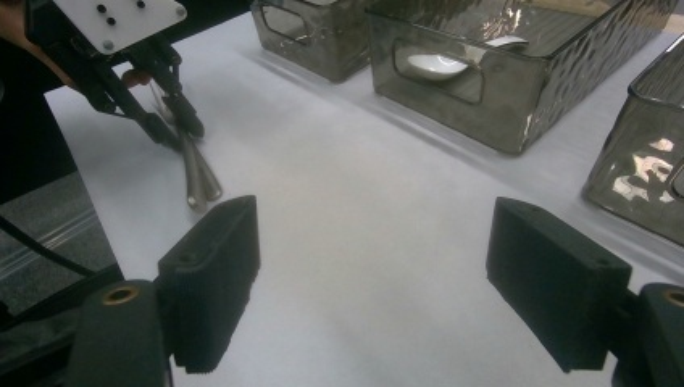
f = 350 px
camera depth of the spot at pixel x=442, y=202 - 235 millimeters
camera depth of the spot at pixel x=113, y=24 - 216 millimeters
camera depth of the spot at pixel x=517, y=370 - 162 millimeters
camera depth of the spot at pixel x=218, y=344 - 72 millimeters
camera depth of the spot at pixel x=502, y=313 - 180 millimeters
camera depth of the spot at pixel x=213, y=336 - 69 millimeters
